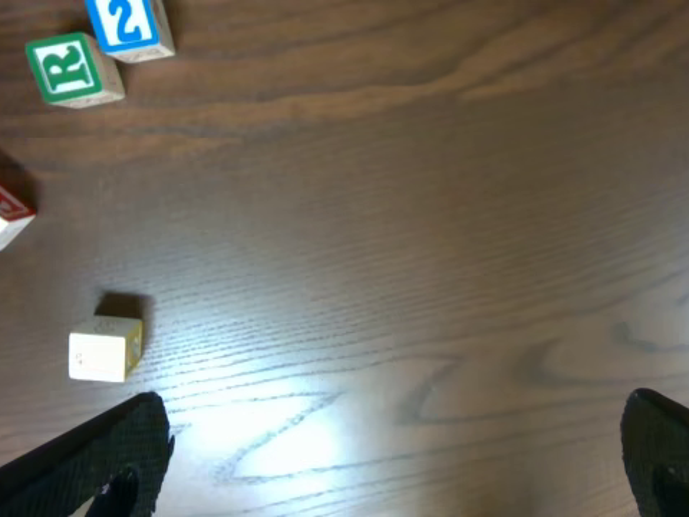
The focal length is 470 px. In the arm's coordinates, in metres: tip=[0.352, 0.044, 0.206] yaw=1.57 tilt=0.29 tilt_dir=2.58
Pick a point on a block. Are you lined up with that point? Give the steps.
Block: pixel (78, 78)
Going straight down, the gripper lands at: (337, 248)
Offset right in the image ≈ -0.133 m
Offset up in the image ≈ 0.097 m
Image right, in the arm's axes = (cos(yaw), sin(yaw)) = (cos(1.57), sin(1.57)) = (0.001, 1.000)
Image up, in the arm's axes = (-sin(yaw), cos(yaw)) = (-1.000, 0.001)
Move = offset right * image right + offset up * image up = -0.133 * (0.001, 1.000) + 0.097 * (-1.000, 0.001) = (-0.097, -0.133) m
Target = tip + move = (0.352, 0.044) + (-0.097, -0.133) = (0.255, -0.089) m
Distance to move = sqrt((-0.097)^2 + (-0.133)^2) = 0.165 m
Lined up (within 0.02 m)? 0.165 >= 0.02, so no
